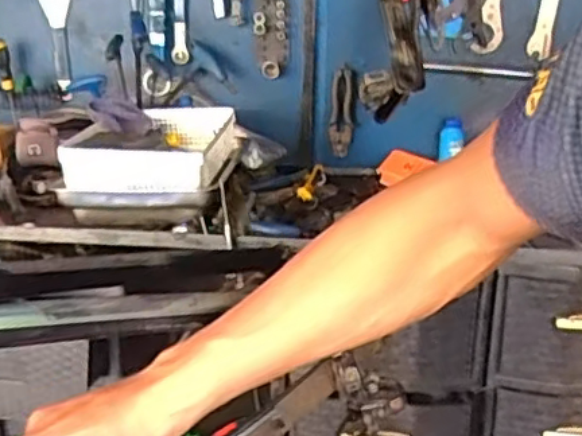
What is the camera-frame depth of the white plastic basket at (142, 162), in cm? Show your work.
Opposite edges: (57, 151), (238, 147)
Physical size across the view ≈ 33.2 cm
Size in the image = √((238 − 57)² + (151 − 147)²) = 181 px
Focal length ≈ 750 px
Distance from the camera = focal length × physical size ÷ size in the image = 750 × 33.2 ÷ 181 = 137.6 cm
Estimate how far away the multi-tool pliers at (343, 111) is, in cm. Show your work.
Opposite edges: (347, 65), (338, 158)
Physical size across the view ≈ 19.1 cm
Size in the image = √((347 − 338)² + (158 − 65)²) = 93 px
Distance from the camera = focal length × physical size ÷ size in the image = 750 × 19.1 ÷ 93 = 154.0 cm
